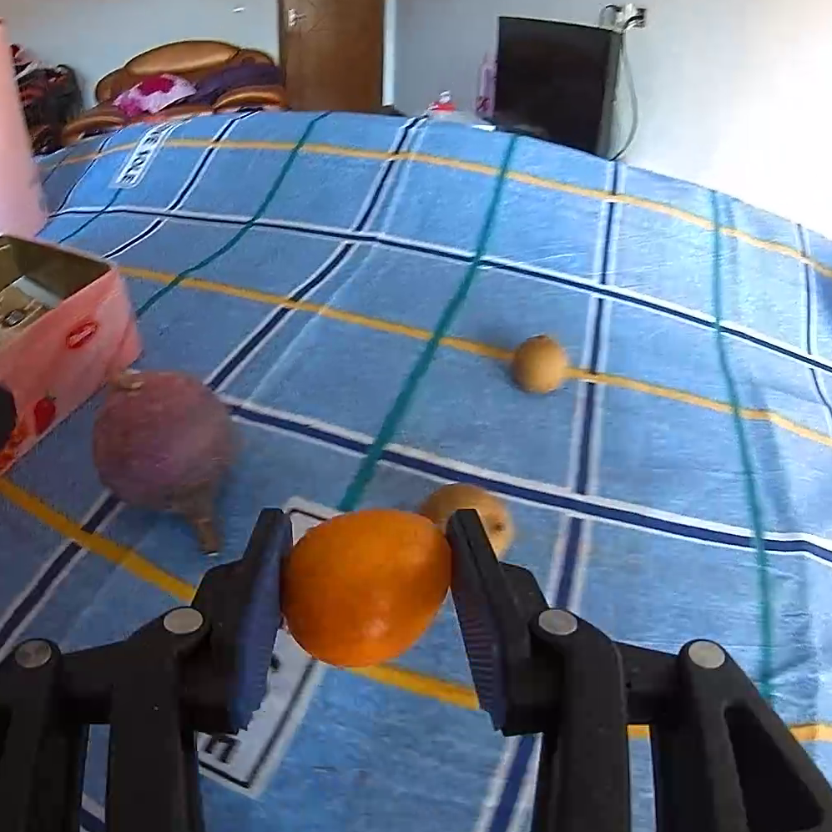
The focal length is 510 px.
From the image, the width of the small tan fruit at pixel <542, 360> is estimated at 2.4 cm.
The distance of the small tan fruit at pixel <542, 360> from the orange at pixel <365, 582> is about 14.4 cm.
